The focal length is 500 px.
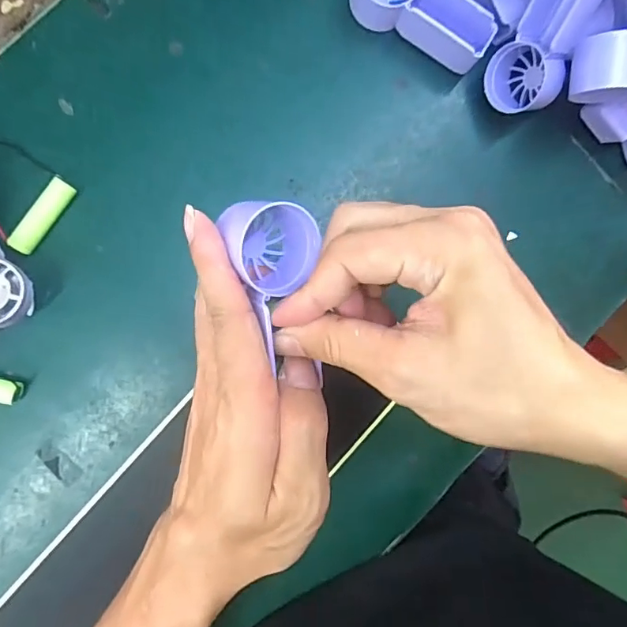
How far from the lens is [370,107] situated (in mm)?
334

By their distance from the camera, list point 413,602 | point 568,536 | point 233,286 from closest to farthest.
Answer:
point 233,286
point 413,602
point 568,536

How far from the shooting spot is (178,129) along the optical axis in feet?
1.08

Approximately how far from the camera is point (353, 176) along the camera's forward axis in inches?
13.27

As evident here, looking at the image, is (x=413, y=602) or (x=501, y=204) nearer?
(x=413, y=602)

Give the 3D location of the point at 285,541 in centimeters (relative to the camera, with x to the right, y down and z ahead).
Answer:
(-1.2, 10.0, 21.9)

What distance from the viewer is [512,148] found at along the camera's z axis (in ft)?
1.14

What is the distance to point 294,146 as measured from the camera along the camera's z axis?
33.3 cm

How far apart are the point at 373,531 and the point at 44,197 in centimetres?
30.1

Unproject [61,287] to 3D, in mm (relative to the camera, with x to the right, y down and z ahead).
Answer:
(-159, -16, 325)

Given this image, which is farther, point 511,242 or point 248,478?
point 511,242

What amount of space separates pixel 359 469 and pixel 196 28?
0.31 meters

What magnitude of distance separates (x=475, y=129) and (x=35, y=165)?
0.29 m

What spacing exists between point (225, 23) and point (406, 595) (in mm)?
382

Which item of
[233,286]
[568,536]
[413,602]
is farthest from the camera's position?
[568,536]

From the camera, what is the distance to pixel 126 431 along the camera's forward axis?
0.33 metres

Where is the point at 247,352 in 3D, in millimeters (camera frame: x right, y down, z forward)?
(-26, 16, 205)

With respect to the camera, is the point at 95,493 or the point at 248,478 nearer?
the point at 248,478

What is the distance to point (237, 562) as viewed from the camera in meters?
0.23

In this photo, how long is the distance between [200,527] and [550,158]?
0.32 m

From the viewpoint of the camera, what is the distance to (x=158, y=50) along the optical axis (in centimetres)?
32.4

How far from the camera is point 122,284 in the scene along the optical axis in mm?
330

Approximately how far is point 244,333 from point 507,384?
0.335 ft
